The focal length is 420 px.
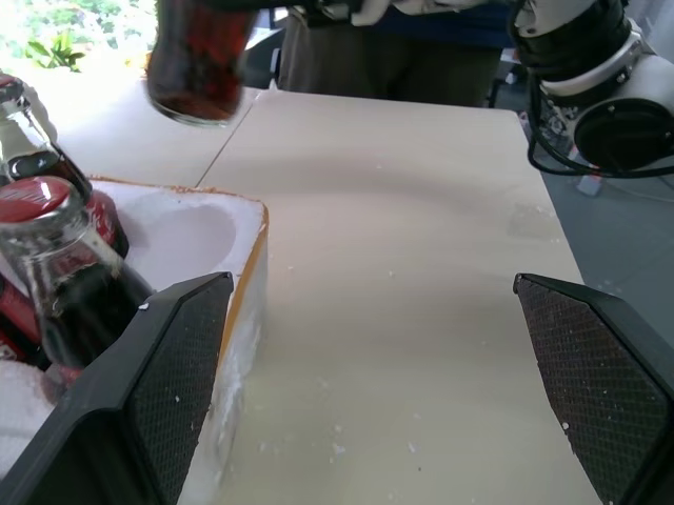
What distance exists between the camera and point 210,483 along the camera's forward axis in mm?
218

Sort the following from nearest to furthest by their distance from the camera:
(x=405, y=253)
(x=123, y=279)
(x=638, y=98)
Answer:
(x=123, y=279)
(x=638, y=98)
(x=405, y=253)

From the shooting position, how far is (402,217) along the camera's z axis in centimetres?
41.9

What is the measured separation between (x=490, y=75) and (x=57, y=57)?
106.3cm

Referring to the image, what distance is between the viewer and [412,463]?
244 mm

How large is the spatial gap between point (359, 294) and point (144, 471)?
0.928ft

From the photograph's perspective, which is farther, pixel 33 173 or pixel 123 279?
pixel 33 173

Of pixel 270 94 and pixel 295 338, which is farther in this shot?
pixel 270 94

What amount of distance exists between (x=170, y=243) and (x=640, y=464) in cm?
25.6

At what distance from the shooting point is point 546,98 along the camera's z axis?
30.4 cm

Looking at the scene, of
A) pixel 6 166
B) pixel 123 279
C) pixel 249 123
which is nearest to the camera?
pixel 123 279

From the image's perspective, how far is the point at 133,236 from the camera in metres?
0.267

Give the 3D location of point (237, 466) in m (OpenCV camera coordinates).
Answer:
(-0.058, 0.123, 0.240)

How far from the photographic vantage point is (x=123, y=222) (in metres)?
0.263

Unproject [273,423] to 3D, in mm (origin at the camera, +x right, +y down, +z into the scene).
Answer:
(-40, 106, 259)

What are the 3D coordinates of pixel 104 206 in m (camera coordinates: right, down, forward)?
(-0.143, -0.030, 0.255)

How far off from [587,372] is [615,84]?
279 mm

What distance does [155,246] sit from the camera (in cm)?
26.5

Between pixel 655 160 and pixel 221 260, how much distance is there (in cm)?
29.6

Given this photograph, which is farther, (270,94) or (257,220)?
(270,94)

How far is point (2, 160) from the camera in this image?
21.2cm

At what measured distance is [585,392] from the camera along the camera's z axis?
0.245 feet

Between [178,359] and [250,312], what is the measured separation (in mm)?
188
